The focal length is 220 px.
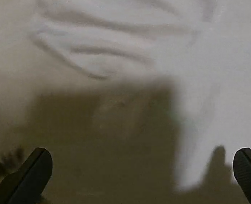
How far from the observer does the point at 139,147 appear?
0.182m

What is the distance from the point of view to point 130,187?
18.2 cm

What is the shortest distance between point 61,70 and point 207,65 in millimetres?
130

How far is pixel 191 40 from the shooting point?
170mm

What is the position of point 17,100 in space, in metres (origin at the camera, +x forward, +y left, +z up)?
(0.214, 0.115, 0.000)

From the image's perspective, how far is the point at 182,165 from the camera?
0.174 meters

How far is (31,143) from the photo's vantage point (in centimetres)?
20.7

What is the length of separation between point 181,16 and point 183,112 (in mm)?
80

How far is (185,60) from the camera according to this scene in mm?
172

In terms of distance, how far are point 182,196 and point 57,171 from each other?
0.384 ft

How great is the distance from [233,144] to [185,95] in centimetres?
5.8

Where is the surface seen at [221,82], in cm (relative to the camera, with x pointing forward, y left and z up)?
(17.0, -8.0, 1.5)

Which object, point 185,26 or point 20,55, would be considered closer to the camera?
point 185,26

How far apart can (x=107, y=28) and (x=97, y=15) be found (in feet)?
0.060

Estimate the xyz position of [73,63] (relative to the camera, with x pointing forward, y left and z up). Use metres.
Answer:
(0.192, 0.047, 0.034)

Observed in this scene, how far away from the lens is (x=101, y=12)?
18.7 cm

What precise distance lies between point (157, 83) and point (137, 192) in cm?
9.6

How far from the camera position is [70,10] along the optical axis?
0.646 feet

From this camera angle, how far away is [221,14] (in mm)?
160
